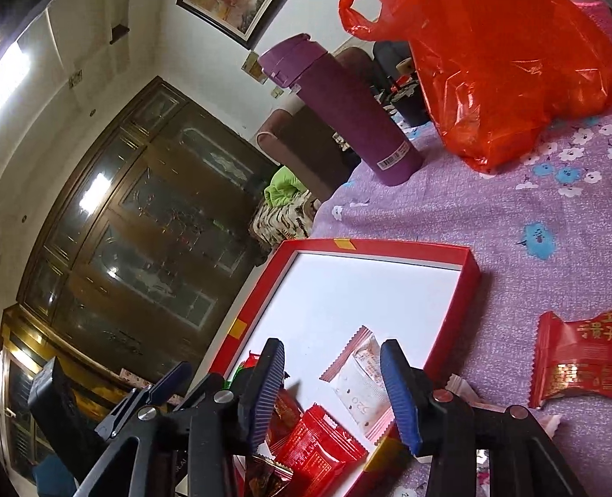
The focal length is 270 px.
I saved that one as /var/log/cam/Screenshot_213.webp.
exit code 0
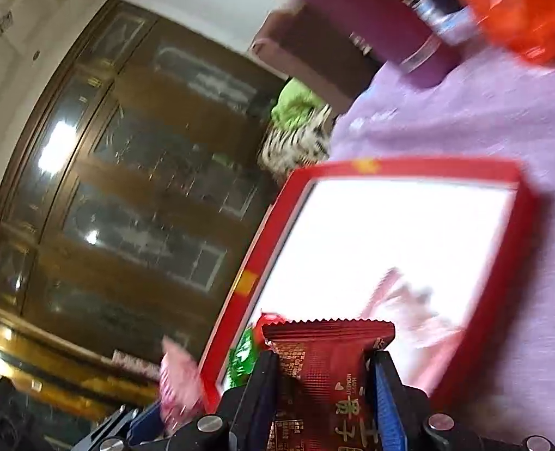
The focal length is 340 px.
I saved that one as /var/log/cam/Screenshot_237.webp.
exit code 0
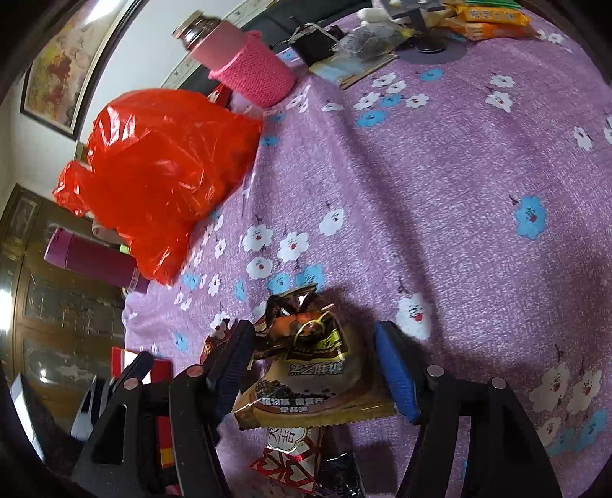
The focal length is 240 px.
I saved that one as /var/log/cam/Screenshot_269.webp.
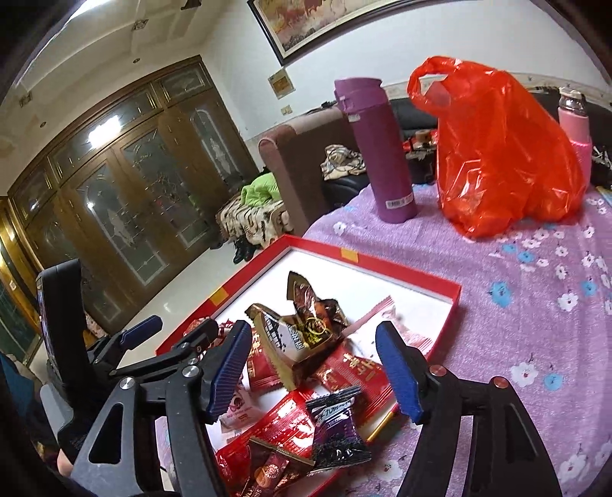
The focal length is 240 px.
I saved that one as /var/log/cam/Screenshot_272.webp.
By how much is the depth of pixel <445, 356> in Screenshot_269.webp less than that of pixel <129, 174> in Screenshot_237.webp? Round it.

2.8 meters

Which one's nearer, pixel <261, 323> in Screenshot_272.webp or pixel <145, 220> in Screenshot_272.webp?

Pixel <261, 323> in Screenshot_272.webp

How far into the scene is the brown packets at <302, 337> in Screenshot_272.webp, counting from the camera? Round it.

0.2 meters

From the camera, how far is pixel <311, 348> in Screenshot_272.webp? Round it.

0.2 meters

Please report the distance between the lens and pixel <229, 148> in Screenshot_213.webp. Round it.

3.1 meters

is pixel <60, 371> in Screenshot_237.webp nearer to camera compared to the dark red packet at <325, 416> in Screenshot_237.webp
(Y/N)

N

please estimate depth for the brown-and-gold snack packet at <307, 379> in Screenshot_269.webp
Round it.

0.1 meters

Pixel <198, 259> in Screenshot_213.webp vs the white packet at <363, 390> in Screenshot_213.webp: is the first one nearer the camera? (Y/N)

N

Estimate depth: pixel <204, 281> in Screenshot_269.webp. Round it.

0.2 meters

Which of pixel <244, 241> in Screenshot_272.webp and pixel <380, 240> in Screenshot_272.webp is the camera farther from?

Pixel <244, 241> in Screenshot_272.webp

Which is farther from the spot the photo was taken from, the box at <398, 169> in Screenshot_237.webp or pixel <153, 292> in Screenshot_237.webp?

Pixel <153, 292> in Screenshot_237.webp

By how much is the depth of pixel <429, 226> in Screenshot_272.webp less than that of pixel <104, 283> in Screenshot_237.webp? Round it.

2.6 meters

